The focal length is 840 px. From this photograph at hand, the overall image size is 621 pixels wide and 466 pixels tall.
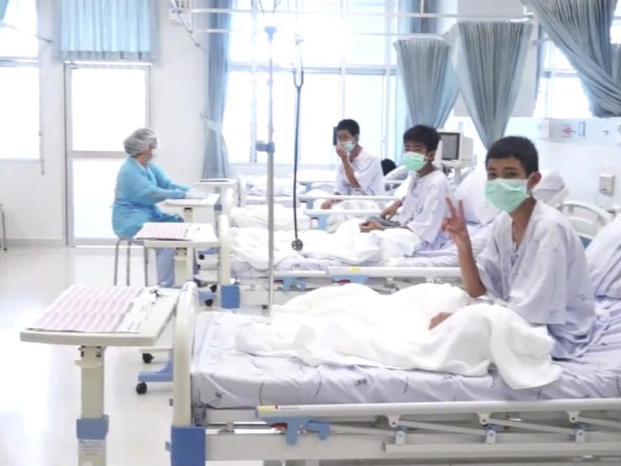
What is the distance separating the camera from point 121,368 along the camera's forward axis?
4570 mm

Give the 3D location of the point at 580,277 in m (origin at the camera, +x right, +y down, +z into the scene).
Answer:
(0.87, 0.14, 2.67)

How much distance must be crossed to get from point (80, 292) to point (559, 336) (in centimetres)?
148

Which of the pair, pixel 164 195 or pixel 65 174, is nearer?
pixel 164 195

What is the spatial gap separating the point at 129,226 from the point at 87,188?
3849mm

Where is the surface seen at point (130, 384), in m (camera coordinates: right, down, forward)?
(-0.92, 0.77, 4.29)

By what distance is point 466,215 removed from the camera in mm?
5020

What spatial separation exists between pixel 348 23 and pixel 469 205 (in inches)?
171

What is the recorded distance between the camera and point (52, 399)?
13.2 ft

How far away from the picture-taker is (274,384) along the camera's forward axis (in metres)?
2.30

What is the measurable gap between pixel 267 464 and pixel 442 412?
832 mm

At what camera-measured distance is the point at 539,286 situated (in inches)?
101

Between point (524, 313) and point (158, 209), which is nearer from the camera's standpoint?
point (524, 313)

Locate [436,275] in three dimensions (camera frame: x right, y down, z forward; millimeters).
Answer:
(603, 204, 3972)

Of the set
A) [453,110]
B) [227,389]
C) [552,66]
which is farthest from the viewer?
[453,110]

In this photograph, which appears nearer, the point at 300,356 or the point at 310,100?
the point at 300,356

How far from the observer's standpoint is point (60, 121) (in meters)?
8.93

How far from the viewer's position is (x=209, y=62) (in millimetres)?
8650

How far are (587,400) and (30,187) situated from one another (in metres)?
7.80

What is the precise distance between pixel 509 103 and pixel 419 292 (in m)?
3.28

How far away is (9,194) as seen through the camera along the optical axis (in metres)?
9.04

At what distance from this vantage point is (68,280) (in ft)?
23.5

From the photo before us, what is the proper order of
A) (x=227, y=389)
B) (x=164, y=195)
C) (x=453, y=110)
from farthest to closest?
(x=453, y=110)
(x=164, y=195)
(x=227, y=389)
